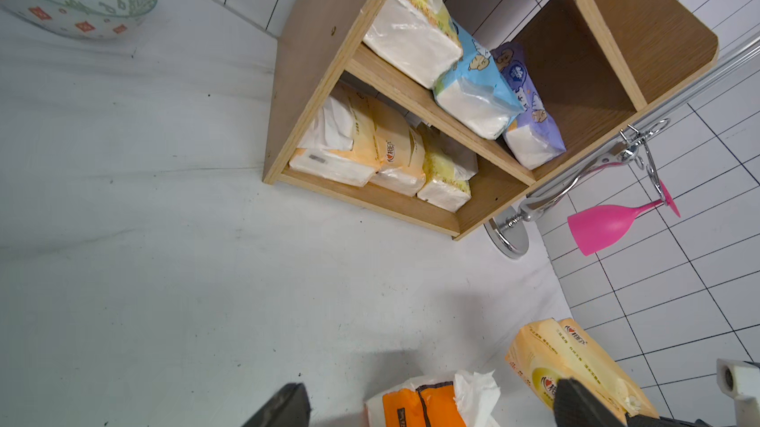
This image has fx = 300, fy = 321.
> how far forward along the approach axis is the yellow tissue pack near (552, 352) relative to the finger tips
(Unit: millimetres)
171 millimetres.
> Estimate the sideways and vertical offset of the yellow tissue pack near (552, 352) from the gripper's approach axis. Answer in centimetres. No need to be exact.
Move 14 centimetres to the right and 18 centimetres down.
